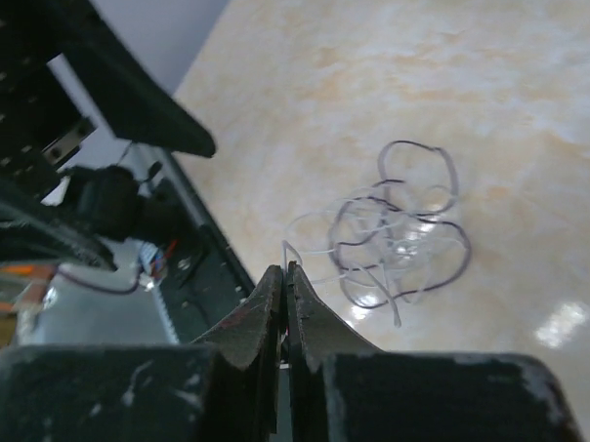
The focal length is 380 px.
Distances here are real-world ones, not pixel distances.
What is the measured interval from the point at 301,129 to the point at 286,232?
0.122 m

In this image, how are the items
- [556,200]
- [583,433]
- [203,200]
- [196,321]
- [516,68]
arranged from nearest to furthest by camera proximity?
[583,433], [556,200], [516,68], [196,321], [203,200]

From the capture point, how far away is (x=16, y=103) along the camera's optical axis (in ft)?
0.593

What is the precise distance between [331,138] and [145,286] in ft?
1.169

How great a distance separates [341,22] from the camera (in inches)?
17.37

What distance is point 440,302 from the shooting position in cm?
27.9

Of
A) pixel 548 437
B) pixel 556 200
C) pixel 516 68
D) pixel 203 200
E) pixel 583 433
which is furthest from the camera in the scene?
pixel 203 200

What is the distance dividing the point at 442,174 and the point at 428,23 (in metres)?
0.157

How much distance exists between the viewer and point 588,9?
0.267 m

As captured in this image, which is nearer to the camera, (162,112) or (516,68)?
(162,112)

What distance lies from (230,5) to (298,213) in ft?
1.484

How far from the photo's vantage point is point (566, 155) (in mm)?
250

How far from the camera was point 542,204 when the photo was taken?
252 millimetres

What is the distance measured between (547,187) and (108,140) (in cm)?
73.7

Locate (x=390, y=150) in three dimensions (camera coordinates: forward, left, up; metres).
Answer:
(0.346, -0.086, 0.064)

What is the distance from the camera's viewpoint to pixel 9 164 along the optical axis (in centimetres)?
18.0

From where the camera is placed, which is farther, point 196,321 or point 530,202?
point 196,321

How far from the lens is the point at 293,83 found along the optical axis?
0.470 m

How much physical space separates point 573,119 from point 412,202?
0.400 ft

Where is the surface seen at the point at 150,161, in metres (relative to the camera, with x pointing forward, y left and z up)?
(0.672, 0.254, 0.105)

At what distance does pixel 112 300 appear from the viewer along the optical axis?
622 millimetres

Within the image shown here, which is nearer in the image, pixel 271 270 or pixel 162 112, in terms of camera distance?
pixel 271 270

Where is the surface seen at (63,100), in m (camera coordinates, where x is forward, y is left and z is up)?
(0.207, 0.126, 0.066)
